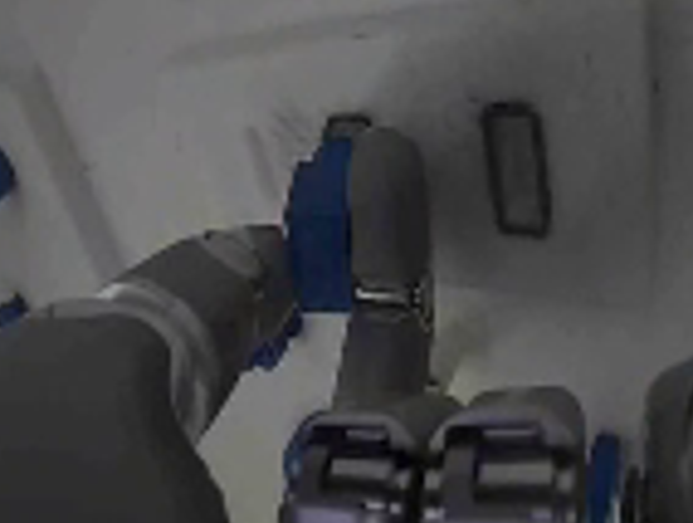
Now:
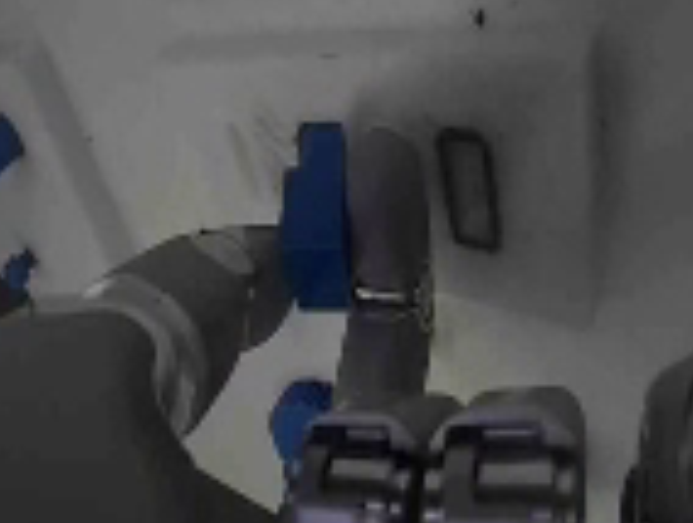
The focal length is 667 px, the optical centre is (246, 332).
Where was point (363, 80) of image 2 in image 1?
[398, 62]
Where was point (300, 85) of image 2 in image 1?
[327, 73]
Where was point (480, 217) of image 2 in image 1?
[528, 200]
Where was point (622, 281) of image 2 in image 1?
[674, 261]
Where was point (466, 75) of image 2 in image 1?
[509, 47]
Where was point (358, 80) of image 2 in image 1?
[393, 62]
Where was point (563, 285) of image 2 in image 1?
[617, 268]
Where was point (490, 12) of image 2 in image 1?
out of view
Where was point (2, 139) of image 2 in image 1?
out of view
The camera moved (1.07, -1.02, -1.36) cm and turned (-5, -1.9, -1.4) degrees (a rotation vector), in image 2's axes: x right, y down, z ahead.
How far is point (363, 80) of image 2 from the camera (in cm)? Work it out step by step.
Same point in image 1: (398, 62)
Lens distortion: too large to triangulate
Depth by eye ~ 13.0 cm
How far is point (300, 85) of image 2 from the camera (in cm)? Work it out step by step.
Same point in image 1: (327, 73)
Lens distortion: too large to triangulate
Depth by eye ~ 14.1 cm
